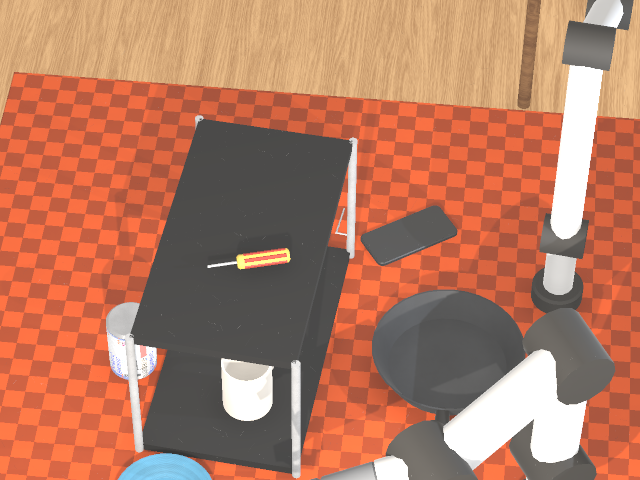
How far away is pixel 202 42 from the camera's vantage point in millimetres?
5132

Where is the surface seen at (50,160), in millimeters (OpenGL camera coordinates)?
(-457, 135, -3888)

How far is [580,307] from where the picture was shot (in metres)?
3.68

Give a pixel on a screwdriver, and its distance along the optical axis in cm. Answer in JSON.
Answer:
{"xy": [259, 259], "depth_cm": 336.0}

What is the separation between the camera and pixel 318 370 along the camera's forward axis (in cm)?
357.8

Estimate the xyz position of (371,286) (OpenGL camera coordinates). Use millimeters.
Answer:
(83, -75, -3709)

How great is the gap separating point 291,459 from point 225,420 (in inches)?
4.92

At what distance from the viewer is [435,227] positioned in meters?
3.78

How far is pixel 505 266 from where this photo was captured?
3739mm

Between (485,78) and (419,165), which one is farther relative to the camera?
(485,78)

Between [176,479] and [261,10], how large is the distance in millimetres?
1959

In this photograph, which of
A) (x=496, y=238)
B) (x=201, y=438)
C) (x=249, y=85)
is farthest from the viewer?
(x=249, y=85)

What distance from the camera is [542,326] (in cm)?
310.4

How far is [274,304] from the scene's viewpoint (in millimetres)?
3330

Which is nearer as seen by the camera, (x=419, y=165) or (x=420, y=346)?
(x=420, y=346)

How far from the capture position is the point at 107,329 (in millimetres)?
3516

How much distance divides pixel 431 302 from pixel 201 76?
154.9cm

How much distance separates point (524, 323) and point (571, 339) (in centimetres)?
58.0

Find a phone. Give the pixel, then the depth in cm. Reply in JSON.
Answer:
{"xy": [408, 235], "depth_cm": 377.0}
